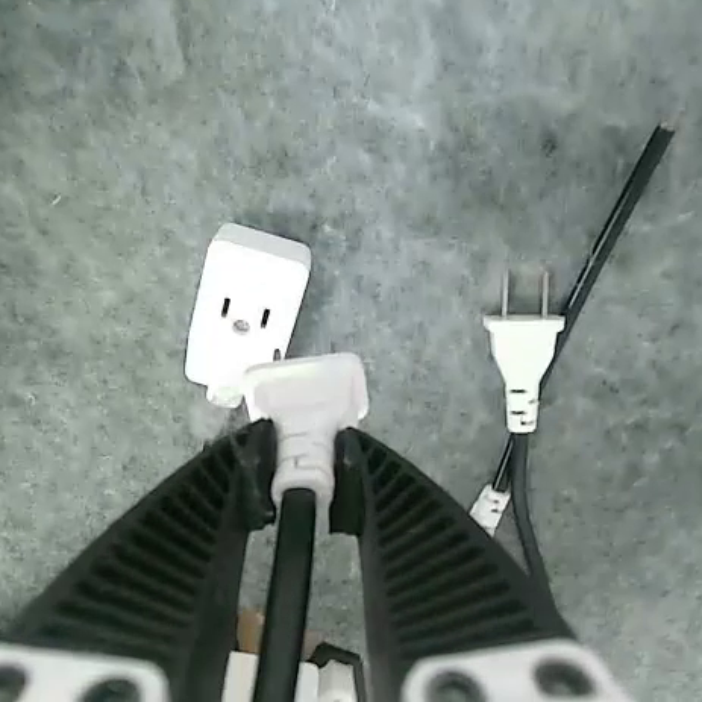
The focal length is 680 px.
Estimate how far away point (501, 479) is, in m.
0.242
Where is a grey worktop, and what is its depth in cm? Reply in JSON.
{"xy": [82, 202], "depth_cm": 21.3}
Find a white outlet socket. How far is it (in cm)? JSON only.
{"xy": [244, 311], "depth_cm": 20.4}
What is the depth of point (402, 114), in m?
0.201
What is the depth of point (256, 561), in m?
0.264
